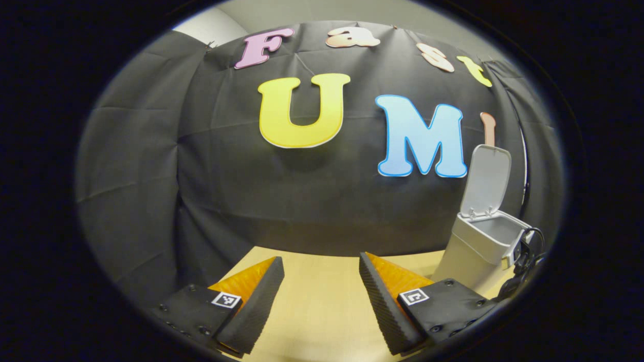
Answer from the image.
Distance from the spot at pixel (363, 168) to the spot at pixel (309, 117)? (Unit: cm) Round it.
27 centimetres
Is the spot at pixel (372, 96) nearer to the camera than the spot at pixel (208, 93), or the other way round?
The spot at pixel (372, 96)
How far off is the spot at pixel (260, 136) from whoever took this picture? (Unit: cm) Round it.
55 centimetres
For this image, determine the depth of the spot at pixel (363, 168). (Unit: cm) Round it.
52 centimetres
